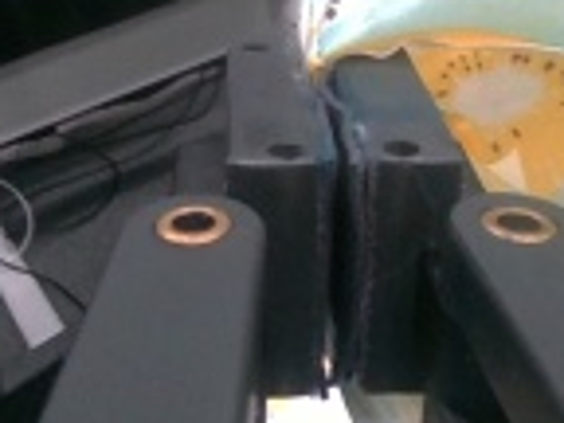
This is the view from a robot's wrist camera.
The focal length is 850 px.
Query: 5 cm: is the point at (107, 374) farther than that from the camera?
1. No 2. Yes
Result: 2.
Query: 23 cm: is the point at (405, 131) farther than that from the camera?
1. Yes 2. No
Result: 2.
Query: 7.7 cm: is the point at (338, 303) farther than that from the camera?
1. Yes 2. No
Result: 1.
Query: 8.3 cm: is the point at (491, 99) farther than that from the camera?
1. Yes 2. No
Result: 1.
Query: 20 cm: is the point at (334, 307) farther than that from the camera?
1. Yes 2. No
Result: 2.
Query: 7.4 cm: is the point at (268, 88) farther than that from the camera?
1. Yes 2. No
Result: 1.
